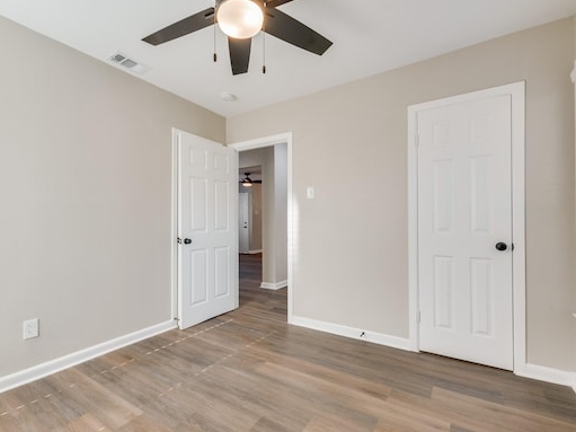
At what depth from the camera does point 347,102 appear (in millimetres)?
2902

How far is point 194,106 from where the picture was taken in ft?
10.7

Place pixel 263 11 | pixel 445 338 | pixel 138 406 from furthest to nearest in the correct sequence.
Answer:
pixel 445 338 > pixel 138 406 > pixel 263 11

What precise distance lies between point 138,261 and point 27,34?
188 cm

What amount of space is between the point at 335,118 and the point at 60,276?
2.72 m

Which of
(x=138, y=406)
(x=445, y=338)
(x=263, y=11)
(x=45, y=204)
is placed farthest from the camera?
(x=445, y=338)

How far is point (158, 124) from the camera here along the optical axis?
113 inches

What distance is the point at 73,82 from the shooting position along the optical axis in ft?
7.28

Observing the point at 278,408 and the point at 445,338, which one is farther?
the point at 445,338

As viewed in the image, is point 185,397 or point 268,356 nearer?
point 185,397

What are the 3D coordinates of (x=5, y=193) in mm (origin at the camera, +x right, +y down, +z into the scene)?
(-1878, -150, 1849)

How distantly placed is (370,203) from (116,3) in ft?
7.80

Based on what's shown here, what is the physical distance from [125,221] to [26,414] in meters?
1.46

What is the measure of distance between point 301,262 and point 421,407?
162 centimetres

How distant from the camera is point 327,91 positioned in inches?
119

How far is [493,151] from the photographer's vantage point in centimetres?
230

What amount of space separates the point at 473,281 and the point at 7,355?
10.9 feet

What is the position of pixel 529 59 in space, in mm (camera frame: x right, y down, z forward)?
(1666, -1090, 2200)

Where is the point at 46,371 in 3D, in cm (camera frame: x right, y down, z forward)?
(-174, 112, 203)

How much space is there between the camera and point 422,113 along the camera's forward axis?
2565mm

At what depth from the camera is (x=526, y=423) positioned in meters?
1.71

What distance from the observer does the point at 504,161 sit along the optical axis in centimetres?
226

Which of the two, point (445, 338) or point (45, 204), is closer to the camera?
point (45, 204)
